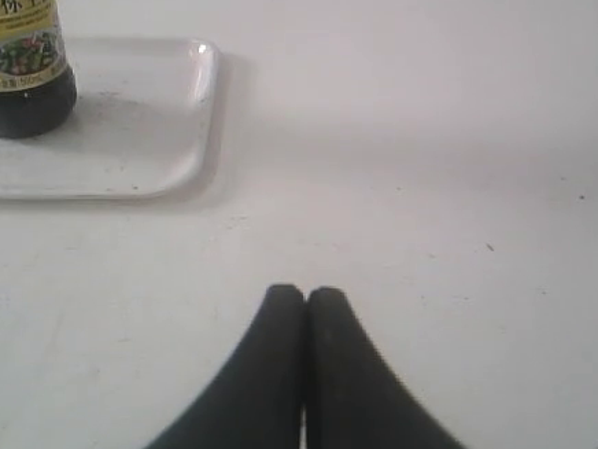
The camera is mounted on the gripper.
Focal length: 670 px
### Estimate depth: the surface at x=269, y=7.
Approximately 59.6 cm.

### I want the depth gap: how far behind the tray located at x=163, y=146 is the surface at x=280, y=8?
Approximately 16.5 cm.

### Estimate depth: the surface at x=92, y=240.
Approximately 36.5 cm.

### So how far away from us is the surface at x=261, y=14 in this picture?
Approximately 58.3 cm.

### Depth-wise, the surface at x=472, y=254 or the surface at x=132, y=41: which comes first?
The surface at x=472, y=254.

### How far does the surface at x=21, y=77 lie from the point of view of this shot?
Approximately 40.1 cm.

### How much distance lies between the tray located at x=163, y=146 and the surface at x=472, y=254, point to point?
Approximately 20.1 cm.

